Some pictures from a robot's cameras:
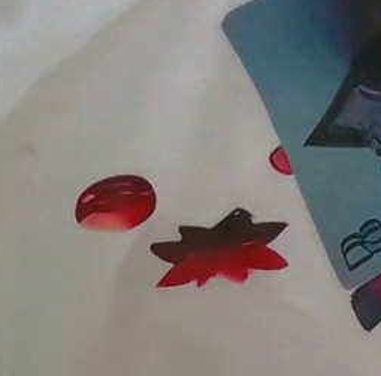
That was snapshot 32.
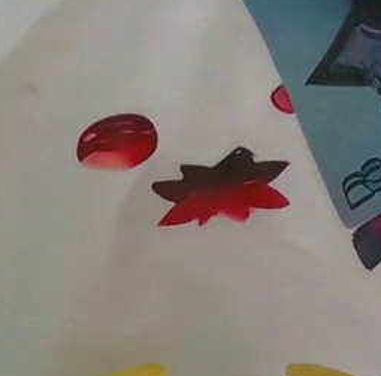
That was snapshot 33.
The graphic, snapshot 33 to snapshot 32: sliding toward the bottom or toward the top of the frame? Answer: toward the bottom
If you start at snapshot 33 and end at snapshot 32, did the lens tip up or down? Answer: up
